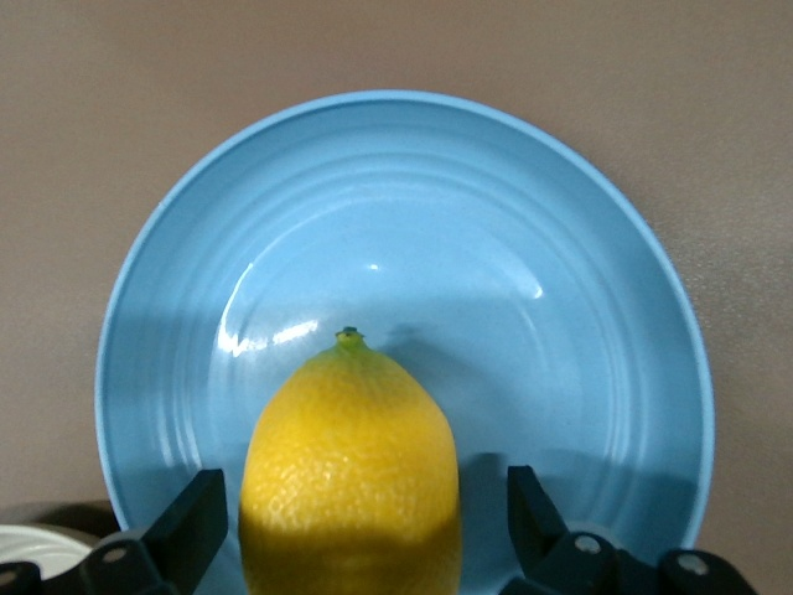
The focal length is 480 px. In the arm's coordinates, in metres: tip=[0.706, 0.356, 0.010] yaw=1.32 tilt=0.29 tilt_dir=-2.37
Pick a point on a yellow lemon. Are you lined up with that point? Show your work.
Yellow lemon: pixel (352, 471)
Where the gripper would land: (367, 474)
Gap right in the picture: about 0.012 m (measured parallel to the ground, though from here the point appears left of the landing spot)
Gap up in the picture: about 0.018 m
Picture right, in the arm's axes = (cos(yaw), sin(yaw)) = (cos(1.32), sin(1.32)) = (0.248, 0.969)
Picture up, in the arm's axes = (-sin(yaw), cos(yaw)) = (-0.969, 0.248)
Move = gap right * picture right + gap up * picture up = 0.012 * (0.248, 0.969) + 0.018 * (-0.969, 0.248) = (-0.014, 0.016) m
Target = tip + move = (0.706, 0.356) + (-0.014, 0.016) = (0.692, 0.372) m
Length of the move = sqrt((-0.014)^2 + 0.016^2) = 0.021 m
Lined up (within 0.02 m)? 0.021 >= 0.02, so no
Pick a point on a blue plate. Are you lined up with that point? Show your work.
Blue plate: pixel (559, 310)
Where the gripper would land: (367, 474)
Gap right in the picture: about 0.063 m
Gap up in the picture: about 0.054 m
Picture right, in the arm's axes = (cos(yaw), sin(yaw)) = (cos(1.32), sin(1.32)) = (0.248, 0.969)
Picture up, in the arm's axes = (-sin(yaw), cos(yaw)) = (-0.969, 0.248)
Move = gap right * picture right + gap up * picture up = 0.063 * (0.248, 0.969) + 0.054 * (-0.969, 0.248) = (-0.037, 0.074) m
Target = tip + move = (0.706, 0.356) + (-0.037, 0.074) = (0.669, 0.430) m
Length of the move = sqrt((-0.037)^2 + 0.074^2) = 0.083 m
Lined up (within 0.02 m)? 0.083 >= 0.02, so no
